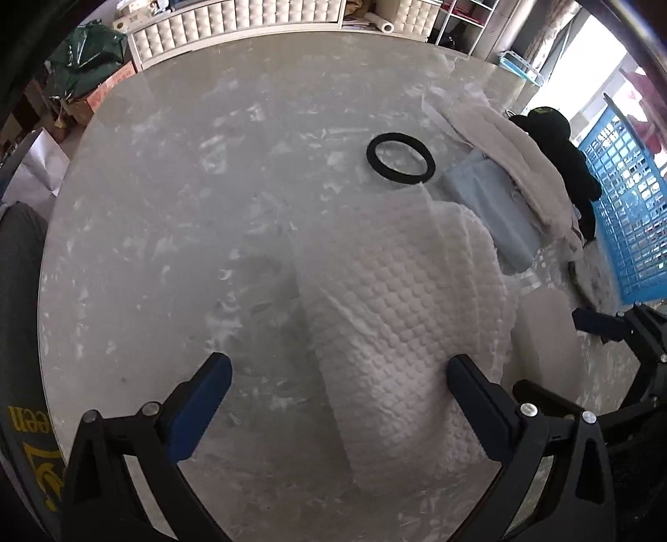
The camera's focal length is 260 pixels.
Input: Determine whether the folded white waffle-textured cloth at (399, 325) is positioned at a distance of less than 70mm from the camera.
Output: no
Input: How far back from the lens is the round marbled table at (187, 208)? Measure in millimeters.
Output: Measured from the camera, the round marbled table at (187, 208) is 127mm away.
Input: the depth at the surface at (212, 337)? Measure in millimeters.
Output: From the lens, the surface at (212, 337) is about 111mm away.
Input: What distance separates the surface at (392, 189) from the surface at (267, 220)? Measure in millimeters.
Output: distance from the surface at (392, 189) to the surface at (267, 220) is roughly 77mm
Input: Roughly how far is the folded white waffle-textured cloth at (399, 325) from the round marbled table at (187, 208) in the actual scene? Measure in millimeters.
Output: Measured in 3D, the distance from the folded white waffle-textured cloth at (399, 325) to the round marbled table at (187, 208) is 131mm.
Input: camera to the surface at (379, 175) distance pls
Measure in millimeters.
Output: Looking through the camera, the surface at (379, 175) is about 150mm away.
